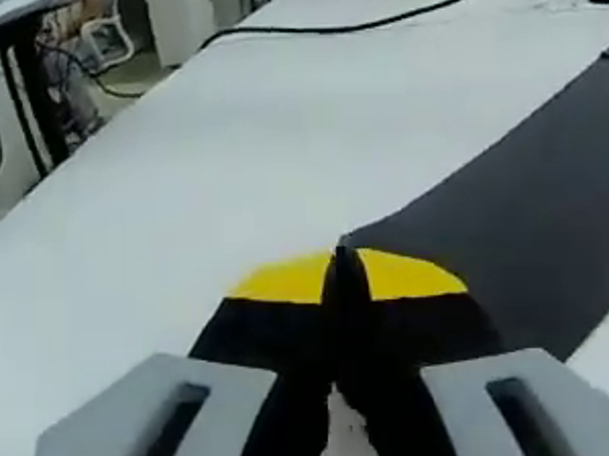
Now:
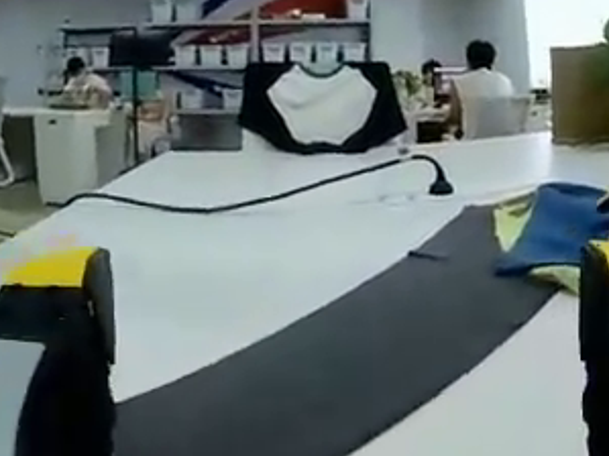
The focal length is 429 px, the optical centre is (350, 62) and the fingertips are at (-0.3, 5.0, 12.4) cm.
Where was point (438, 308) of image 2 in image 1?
out of view
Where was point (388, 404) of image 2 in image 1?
out of view
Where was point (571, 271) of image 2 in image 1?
out of view
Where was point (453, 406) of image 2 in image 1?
out of view
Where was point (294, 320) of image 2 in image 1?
[510, 128]
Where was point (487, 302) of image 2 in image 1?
out of view
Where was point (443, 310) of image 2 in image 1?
out of view
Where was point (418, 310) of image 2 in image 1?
out of view
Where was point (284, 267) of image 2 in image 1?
[458, 76]
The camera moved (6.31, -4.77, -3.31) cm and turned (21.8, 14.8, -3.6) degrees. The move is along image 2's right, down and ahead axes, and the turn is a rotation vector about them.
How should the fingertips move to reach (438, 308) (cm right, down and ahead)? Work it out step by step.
In image 1: out of view, so can't triangulate
Depth ≈ 25.9 cm
Right of the camera ≈ 6.1 cm
Down from the camera ≈ 17.1 cm
Offset = (right, down, depth) - fingertips = (6.1, 17.1, 25.9) - (-0.3, 5.0, 12.4) = (6.4, 12.1, 13.5) cm
Would closing now pinch that exact spot? no
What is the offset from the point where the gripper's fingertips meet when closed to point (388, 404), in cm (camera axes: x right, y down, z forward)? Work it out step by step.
In image 1: out of view, so can't triangulate
Depth ≈ 15.8 cm
Right of the camera ≈ 1.8 cm
Down from the camera ≈ 16.5 cm
Offset = (right, down, depth) - fingertips = (1.8, 16.5, 15.8) - (-0.3, 5.0, 12.4) = (2.1, 11.5, 3.4) cm
Would closing now pinch that exact spot? no
